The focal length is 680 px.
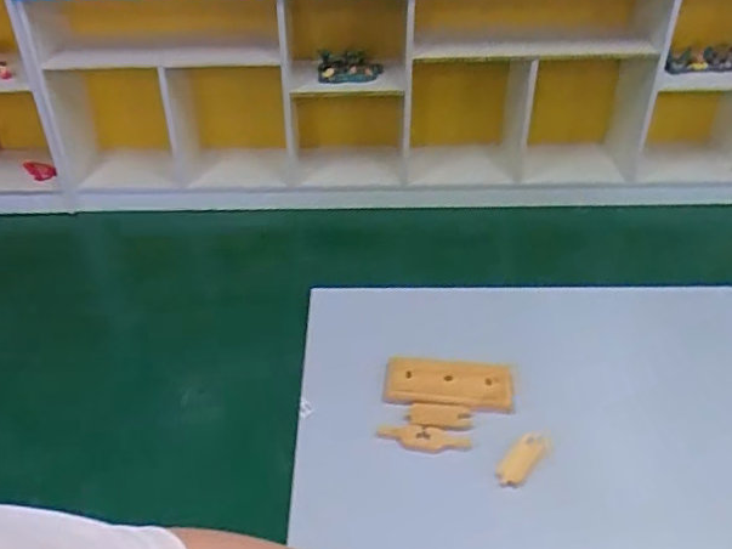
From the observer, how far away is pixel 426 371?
28.79 inches

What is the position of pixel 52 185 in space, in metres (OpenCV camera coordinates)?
(-1.198, -0.341, 2.523)

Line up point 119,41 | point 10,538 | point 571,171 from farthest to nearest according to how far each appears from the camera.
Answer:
point 571,171 > point 119,41 > point 10,538

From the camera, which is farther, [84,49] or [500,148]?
[500,148]

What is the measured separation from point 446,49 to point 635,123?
2.302ft

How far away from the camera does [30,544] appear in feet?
0.851

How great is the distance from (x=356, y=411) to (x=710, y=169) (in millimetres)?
1986

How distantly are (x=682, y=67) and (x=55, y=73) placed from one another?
86.21 inches

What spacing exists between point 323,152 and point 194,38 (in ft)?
2.016

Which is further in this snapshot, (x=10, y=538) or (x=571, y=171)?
(x=571, y=171)

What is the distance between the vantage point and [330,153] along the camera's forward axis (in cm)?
249.8

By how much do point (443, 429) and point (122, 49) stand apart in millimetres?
1978

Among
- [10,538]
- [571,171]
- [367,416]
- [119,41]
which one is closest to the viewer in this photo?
[10,538]

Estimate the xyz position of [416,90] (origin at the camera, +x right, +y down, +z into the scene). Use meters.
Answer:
(0.182, -0.664, 2.431)

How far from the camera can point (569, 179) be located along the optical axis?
2.418m

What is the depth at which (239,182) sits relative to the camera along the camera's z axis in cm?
242.4

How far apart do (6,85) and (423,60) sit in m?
1.447

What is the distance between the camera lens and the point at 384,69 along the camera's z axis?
230.1 centimetres

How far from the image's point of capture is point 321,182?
98.37 inches

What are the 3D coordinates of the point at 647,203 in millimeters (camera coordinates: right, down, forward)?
(973, -247, 2386)

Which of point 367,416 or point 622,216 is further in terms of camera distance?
point 622,216

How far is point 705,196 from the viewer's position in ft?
7.641

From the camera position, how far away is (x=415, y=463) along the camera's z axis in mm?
693
